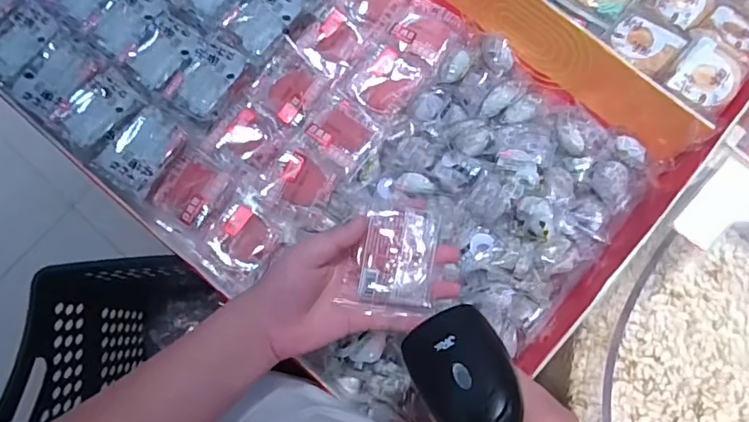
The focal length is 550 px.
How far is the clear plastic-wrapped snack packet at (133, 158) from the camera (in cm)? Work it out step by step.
Edges: (165, 111), (114, 185)
Actual size ≈ 10.0 cm
Size in pixels = √((165 - 114)² + (185 - 111)²) = 90 px
Distance = focal length · actual size / size in pixels = 550 · 10.0 / 90 = 61.1 cm
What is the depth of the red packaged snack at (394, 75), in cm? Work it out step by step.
Edges: (412, 53), (367, 108)
Actual size ≈ 8.5 cm
Size in pixels = √((412 - 367)² + (108 - 53)²) = 71 px
Distance = focal length · actual size / size in pixels = 550 · 8.5 / 71 = 65.8 cm
